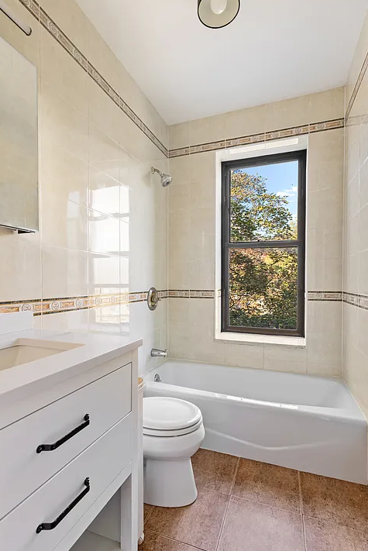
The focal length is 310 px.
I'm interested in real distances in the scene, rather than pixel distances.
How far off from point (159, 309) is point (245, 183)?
1399 mm

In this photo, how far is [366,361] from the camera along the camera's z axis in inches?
66.5

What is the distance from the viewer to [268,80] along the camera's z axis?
2285 millimetres

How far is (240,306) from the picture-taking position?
2.85 metres

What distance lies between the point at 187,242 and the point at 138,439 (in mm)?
1909

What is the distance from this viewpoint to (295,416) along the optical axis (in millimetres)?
1770

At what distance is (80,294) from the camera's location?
63.4 inches

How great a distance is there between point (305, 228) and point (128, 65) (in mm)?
1751

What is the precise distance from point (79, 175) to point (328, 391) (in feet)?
7.30

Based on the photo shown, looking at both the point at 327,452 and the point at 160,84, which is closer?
the point at 327,452

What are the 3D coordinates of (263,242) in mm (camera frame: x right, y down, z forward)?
(701, -285, 2760)

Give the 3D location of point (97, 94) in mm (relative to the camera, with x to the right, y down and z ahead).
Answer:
(-500, -1033, 1795)

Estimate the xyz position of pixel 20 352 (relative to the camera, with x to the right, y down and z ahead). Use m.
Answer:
(-0.59, 0.28, 1.07)

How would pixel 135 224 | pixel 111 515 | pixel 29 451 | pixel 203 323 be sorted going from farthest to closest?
pixel 203 323 → pixel 135 224 → pixel 111 515 → pixel 29 451

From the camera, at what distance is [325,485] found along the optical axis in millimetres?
1638

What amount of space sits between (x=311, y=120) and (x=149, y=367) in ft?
7.63

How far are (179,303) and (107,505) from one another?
1.80 metres

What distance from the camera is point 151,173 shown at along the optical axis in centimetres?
250

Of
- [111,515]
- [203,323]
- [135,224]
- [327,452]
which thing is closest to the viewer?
[111,515]

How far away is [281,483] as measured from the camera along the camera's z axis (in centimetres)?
165

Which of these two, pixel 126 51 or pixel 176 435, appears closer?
pixel 176 435

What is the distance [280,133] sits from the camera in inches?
99.5

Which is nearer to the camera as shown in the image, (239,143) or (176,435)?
(176,435)
